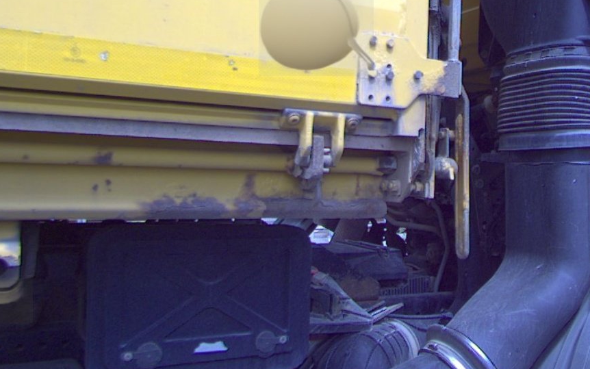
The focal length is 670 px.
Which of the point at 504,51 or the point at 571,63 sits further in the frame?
the point at 504,51

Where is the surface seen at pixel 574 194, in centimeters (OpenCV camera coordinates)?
(67, 2, 154)

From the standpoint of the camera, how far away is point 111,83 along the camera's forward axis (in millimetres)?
1343

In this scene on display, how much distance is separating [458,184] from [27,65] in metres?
1.33

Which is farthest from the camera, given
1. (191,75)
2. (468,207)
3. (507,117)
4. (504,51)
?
(468,207)

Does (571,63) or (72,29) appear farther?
(571,63)

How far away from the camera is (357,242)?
129 inches

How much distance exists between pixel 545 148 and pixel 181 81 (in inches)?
34.2

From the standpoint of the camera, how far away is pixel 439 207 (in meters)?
2.33

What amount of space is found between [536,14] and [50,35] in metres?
1.18

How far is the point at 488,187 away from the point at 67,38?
3.70 feet

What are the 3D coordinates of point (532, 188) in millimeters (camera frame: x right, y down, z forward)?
(588, 11, 1609)

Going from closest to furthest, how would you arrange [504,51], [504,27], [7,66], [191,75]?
[7,66], [191,75], [504,51], [504,27]

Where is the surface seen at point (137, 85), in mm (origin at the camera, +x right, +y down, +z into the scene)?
(-300, -186, 1365)

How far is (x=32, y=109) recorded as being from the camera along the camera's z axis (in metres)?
1.32

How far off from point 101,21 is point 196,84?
0.21 meters

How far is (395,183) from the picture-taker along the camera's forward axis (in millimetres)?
2725

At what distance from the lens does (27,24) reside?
1285 mm

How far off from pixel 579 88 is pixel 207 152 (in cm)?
91

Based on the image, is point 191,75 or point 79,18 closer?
point 79,18

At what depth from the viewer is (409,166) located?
2609 millimetres

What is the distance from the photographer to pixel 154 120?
1.13 m

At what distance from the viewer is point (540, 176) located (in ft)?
5.38
